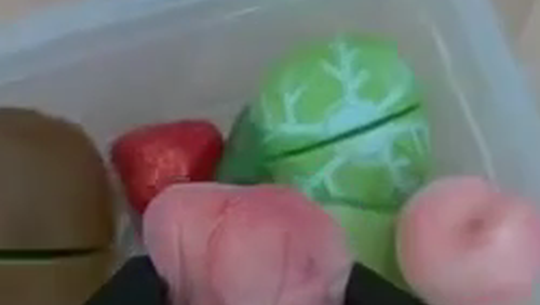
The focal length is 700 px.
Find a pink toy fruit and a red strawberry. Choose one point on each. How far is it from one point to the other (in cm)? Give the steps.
Pink toy fruit: at (471, 228), depth ≈ 15.8 cm
Red strawberry: at (169, 152), depth ≈ 17.2 cm
Gap in the image plane ≈ 7.1 cm
Depth gap = 17.2 − 15.8 = 1.4 cm
Straight-line distance = √(gap in the image plane² + depth gap²) = √(7.1² + 1.4²) = 7.2 cm
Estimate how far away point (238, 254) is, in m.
0.096
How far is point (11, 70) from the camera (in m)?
0.210
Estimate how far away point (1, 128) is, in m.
0.161
